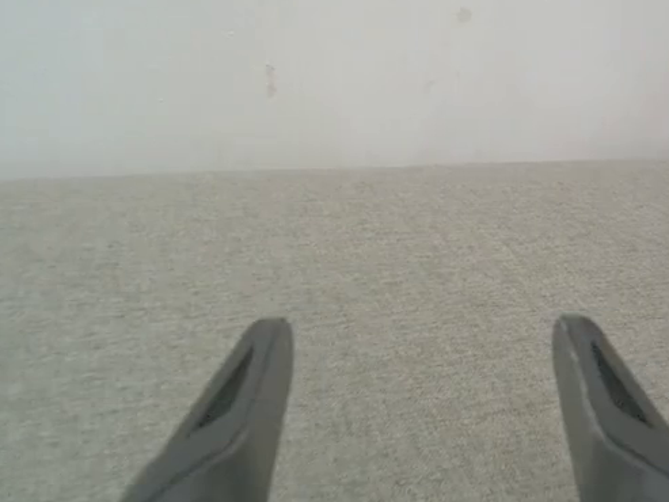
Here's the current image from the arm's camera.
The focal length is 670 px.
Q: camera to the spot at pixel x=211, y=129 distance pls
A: 45.2cm.
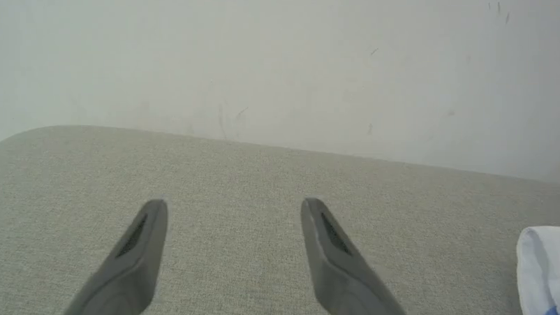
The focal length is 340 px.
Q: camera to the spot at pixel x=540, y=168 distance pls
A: 66.0cm.
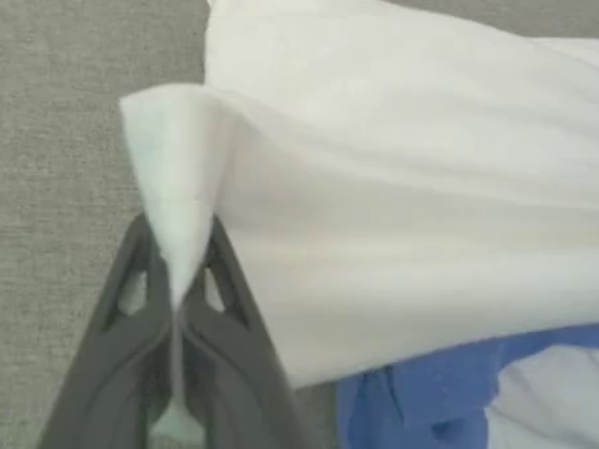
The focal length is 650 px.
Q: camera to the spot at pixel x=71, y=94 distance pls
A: 19.9cm.
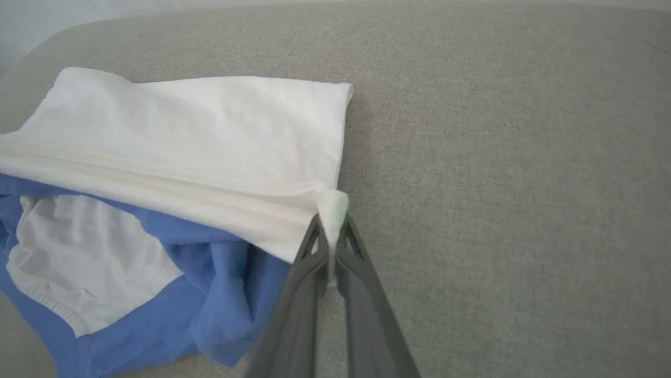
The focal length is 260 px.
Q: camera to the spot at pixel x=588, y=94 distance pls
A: 20.4cm.
